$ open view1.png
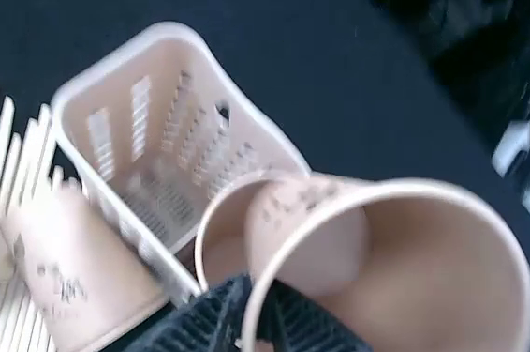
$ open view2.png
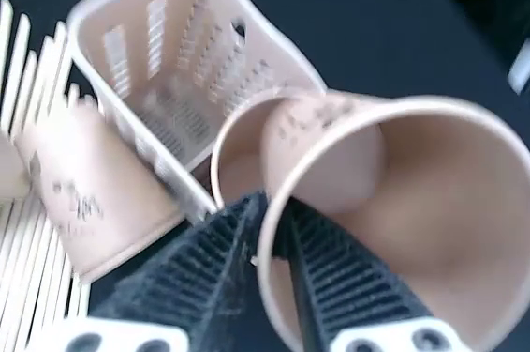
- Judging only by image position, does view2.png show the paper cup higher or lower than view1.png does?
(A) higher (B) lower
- (A) higher
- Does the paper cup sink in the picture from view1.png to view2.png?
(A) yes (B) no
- (B) no
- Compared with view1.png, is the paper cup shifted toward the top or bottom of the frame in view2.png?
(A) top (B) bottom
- (A) top
